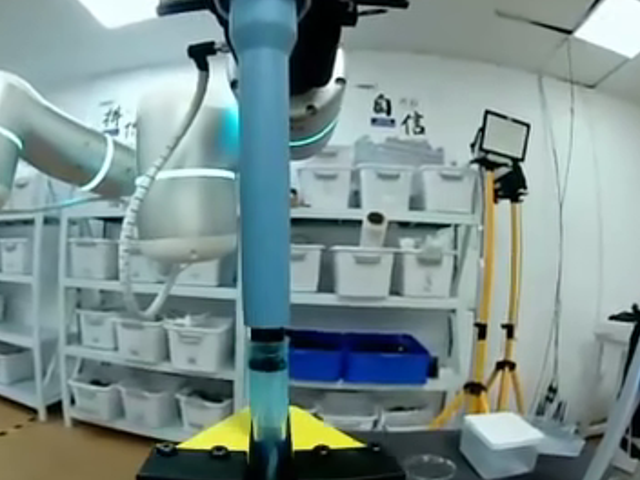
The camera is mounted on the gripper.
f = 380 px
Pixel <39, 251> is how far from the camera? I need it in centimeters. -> 189.3 cm or so.
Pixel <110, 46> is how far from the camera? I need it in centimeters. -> 224.8 cm or so.
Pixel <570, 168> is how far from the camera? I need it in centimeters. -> 238.8 cm or so.
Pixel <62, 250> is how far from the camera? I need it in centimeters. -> 192.7 cm or so.
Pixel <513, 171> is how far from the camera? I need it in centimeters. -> 187.9 cm or so.
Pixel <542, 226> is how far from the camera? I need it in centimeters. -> 235.3 cm or so.
